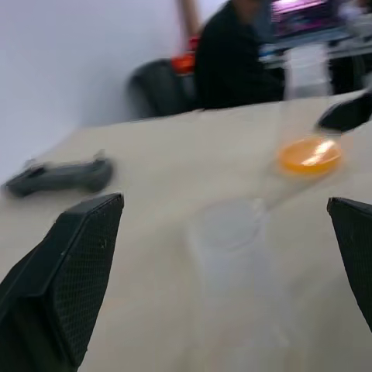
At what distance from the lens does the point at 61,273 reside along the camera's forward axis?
0.062 m

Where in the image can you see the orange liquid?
[309, 153]

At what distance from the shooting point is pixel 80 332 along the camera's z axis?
2.69 inches

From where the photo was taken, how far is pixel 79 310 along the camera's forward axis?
0.223 feet

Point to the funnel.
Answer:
(226, 224)

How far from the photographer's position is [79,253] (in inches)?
2.70

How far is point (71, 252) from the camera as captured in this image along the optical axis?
65 millimetres

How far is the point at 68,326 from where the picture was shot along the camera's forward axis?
6.4 centimetres

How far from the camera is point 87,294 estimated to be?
0.072m

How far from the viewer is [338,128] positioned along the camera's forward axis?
0.976 feet
